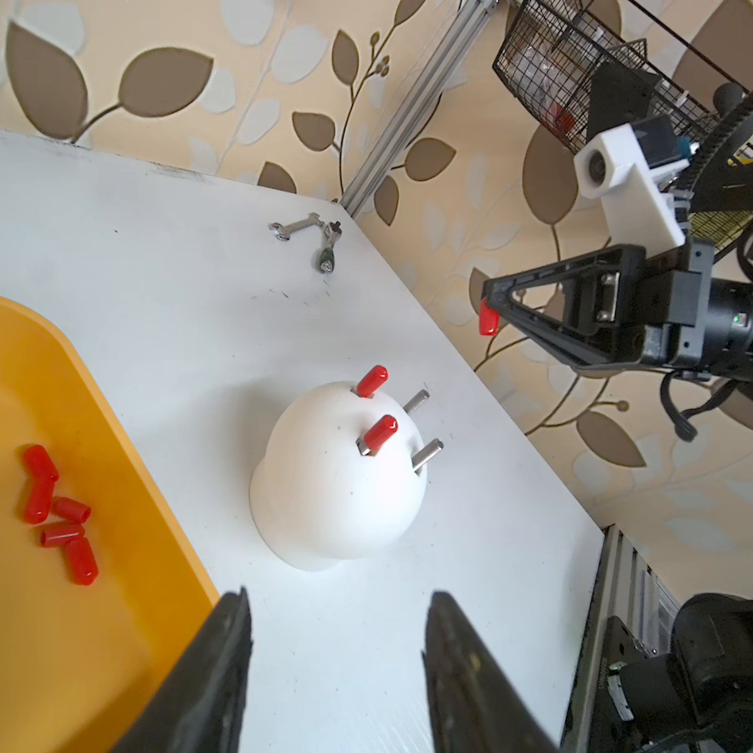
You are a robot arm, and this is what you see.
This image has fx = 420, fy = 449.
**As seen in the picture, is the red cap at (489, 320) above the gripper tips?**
yes

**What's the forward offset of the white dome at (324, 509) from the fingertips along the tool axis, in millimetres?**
129

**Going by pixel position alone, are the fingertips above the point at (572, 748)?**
yes

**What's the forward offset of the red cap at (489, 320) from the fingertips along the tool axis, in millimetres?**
203

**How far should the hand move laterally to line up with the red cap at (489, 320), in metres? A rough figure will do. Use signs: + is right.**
+0.10

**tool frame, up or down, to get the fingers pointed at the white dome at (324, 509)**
down

